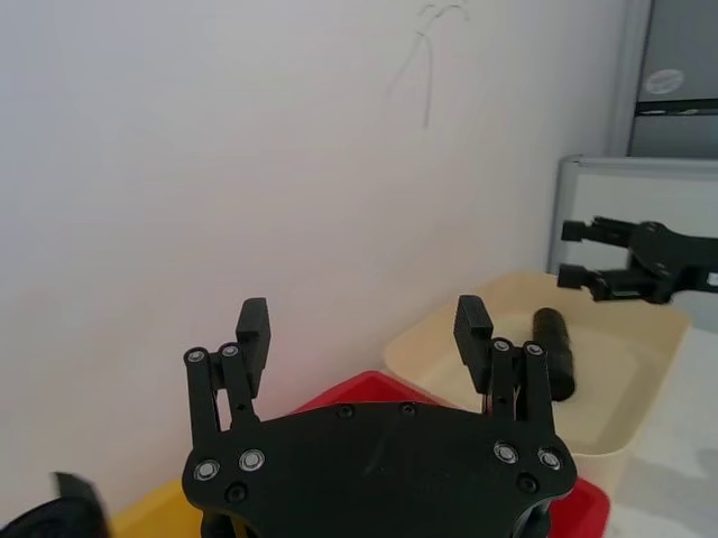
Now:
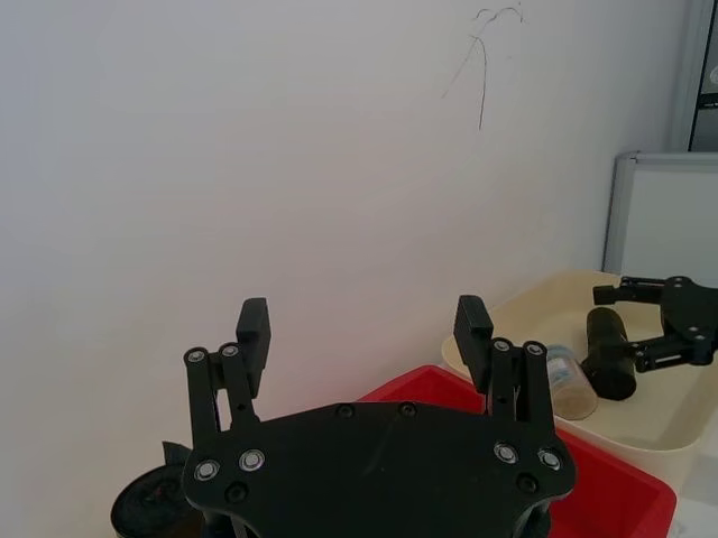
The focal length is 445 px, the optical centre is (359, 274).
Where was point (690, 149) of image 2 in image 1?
[630, 154]
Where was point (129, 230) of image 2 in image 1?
[28, 228]
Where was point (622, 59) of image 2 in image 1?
[565, 65]
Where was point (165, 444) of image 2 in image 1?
[58, 475]
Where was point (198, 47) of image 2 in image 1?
[109, 25]
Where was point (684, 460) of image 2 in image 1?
[618, 463]
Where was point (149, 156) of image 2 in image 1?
[52, 145]
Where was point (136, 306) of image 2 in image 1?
[39, 314]
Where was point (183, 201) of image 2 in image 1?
[95, 196]
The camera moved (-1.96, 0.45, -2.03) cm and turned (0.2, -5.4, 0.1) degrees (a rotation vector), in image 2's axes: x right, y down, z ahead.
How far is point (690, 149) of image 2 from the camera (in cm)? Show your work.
Match in image 1: (630, 154)
Lens distortion: small
Without the rotation = (630, 154) rotated by (-0.2, 5.4, -0.1) degrees = (691, 147)
Shift in y = 147 − 149 = -2 px, too small to triangulate
Depth by eye ≈ 95.4 cm
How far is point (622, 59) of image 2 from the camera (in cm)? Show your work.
Match in image 1: (565, 65)
Lens distortion: small
Without the rotation = (565, 65) rotated by (-0.2, 5.4, -0.1) degrees = (618, 56)
Shift in x = 618 − 622 = -4 px, too small to triangulate
Depth by eye ≈ 76.9 cm
